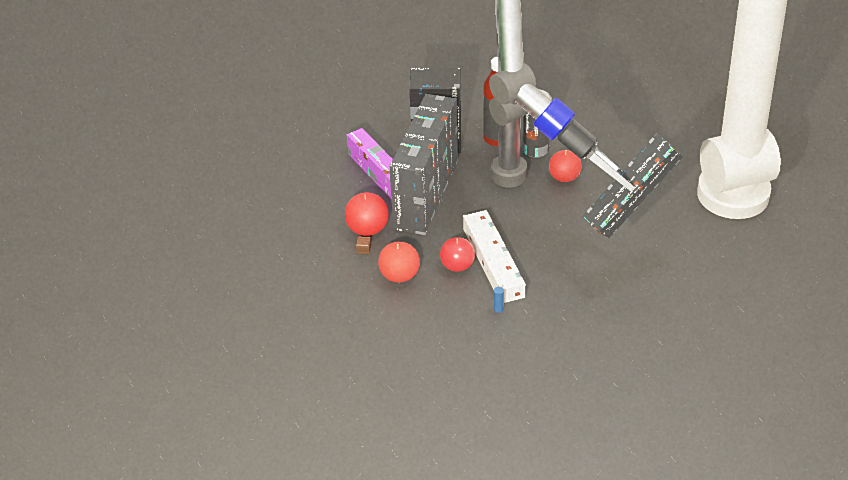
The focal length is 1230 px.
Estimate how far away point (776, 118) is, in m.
2.492
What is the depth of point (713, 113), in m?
2.510
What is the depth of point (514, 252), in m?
2.238
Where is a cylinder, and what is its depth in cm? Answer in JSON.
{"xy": [498, 299], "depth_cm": 210.9}
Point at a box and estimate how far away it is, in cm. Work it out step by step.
Position in the image: (642, 182)
Endpoints: (594, 227), (670, 144)
Span in the image = sqrt((670 - 594)**2 + (227 - 144)**2) = 113 px
Actual span ~ 18.6 cm
Depth = focal length * actual span / span in the image = 1230 * 18.6 / 113 = 202.5 cm
